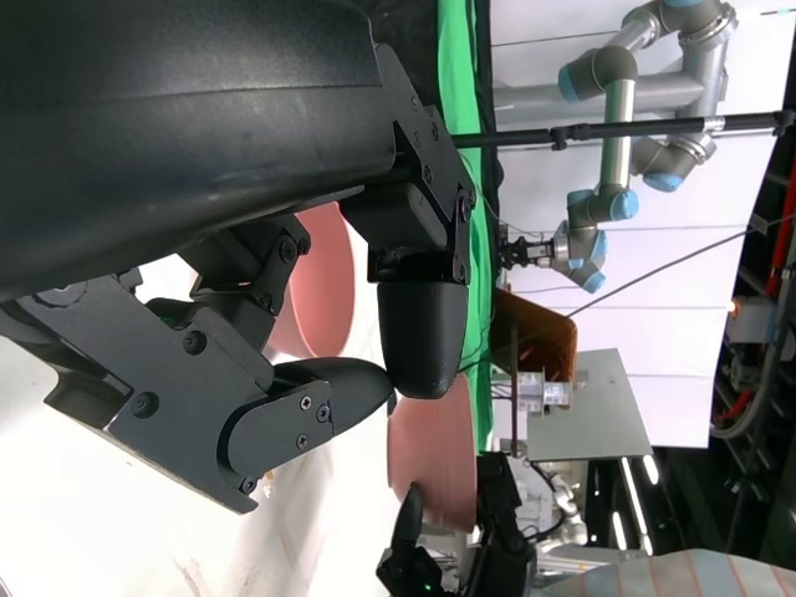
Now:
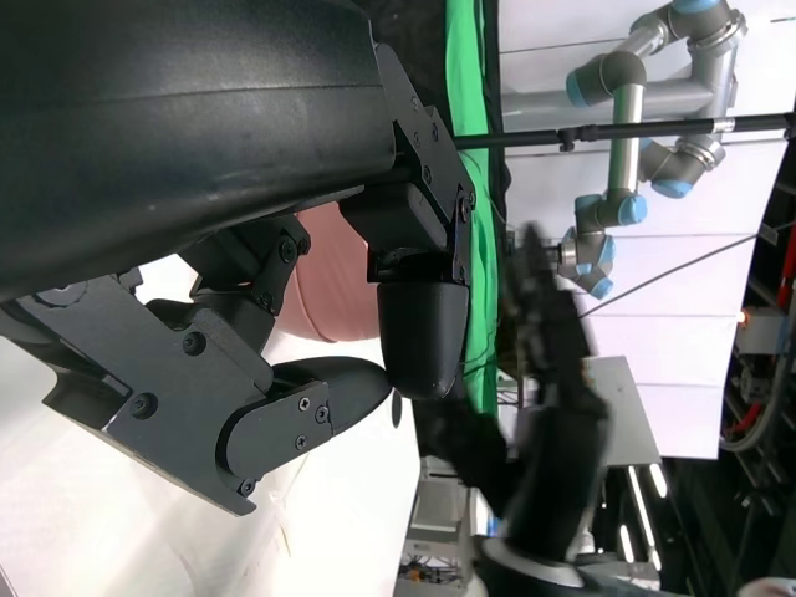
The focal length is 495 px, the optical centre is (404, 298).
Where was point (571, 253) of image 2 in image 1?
[563, 248]
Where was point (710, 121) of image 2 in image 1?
[701, 120]
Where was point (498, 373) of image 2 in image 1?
[491, 368]
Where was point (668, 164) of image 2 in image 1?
[659, 158]
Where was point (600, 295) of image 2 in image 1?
[592, 289]
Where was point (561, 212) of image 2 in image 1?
[553, 205]
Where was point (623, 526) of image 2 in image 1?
[616, 513]
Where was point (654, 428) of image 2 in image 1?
[645, 418]
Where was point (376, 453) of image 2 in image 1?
[373, 454]
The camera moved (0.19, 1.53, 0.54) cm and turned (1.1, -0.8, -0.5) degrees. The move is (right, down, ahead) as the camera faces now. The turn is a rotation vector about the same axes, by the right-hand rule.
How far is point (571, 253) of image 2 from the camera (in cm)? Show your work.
In image 1: (563, 248)
Lens distortion: small
Without the rotation = (563, 248) rotated by (-1.1, 0.8, 0.5) degrees = (571, 259)
Disparity in y = 259 - 253 = 6 px, too small to triangulate
Estimated depth ≈ 137.7 cm
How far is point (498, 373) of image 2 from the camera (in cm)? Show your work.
In image 1: (491, 368)
Lens distortion: small
Without the rotation = (491, 368) rotated by (-1.1, 0.8, 0.5) degrees = (498, 379)
Disparity in y = 379 - 373 = 6 px, too small to triangulate
Estimated depth ≈ 128.7 cm
